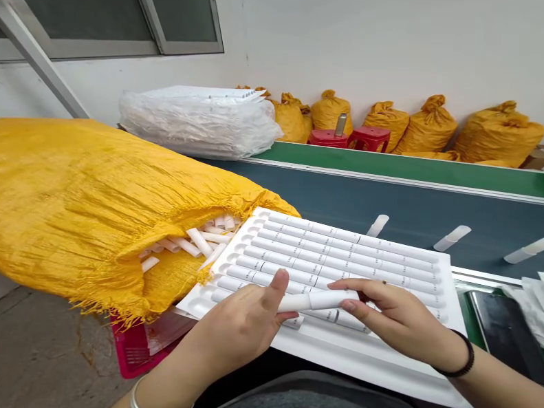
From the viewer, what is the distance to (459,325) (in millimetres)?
299

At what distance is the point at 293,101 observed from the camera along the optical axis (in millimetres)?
2357

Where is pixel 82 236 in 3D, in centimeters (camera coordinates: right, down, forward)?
(-37.7, 9.0, 45.2)

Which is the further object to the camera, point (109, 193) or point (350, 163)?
point (350, 163)

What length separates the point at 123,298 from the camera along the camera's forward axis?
0.34m

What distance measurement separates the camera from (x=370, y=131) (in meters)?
1.91

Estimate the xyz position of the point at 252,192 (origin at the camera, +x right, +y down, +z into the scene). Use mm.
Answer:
(-45, -36, 536)

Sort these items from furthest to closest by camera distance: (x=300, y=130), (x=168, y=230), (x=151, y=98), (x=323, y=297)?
(x=300, y=130) > (x=151, y=98) > (x=168, y=230) > (x=323, y=297)

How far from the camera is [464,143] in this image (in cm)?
206.3

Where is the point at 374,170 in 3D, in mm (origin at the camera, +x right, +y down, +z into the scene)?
(405, -172, 837)

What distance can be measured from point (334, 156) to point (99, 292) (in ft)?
3.11

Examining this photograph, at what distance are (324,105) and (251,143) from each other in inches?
61.28

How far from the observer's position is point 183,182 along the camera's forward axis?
58.4 cm

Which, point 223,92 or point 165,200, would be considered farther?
point 223,92

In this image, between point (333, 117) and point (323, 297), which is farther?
point (333, 117)

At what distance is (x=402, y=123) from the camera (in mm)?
2009

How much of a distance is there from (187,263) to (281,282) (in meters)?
0.34

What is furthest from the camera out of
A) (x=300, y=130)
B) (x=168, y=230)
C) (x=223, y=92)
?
(x=300, y=130)

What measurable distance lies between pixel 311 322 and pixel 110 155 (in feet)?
2.20

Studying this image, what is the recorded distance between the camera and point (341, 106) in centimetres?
206.1

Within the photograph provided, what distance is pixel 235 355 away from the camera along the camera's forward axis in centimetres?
18.1

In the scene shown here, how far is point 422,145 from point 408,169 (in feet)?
5.76

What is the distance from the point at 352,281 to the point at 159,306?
32.7 centimetres
